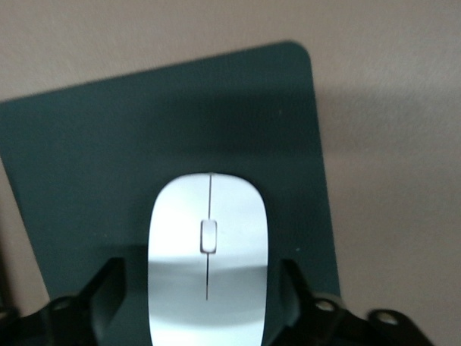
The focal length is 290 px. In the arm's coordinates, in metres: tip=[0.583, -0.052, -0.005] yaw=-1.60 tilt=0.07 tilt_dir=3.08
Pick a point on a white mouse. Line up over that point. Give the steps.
White mouse: at (208, 255)
Where the gripper would land: (202, 278)
Offset right in the picture ≈ 0.005 m
Offset up in the picture ≈ 0.026 m
Picture right, in the arm's axes = (cos(yaw), sin(yaw)) = (cos(-1.60), sin(-1.60)) = (-0.029, -1.000)
Picture up, in the arm's axes = (-sin(yaw), cos(yaw)) = (1.000, -0.029)
Move = offset right × picture right + offset up × picture up = 0.005 × (-0.029, -1.000) + 0.026 × (1.000, -0.029) = (0.026, -0.006) m
New position = tip + move = (0.583, -0.052) + (0.026, -0.006) = (0.609, -0.058) m
Distance to move = √(0.026² + (-0.006)²) = 0.027 m
Lined up before moving (within 0.02 m)? 0.027 ≥ 0.02, so no
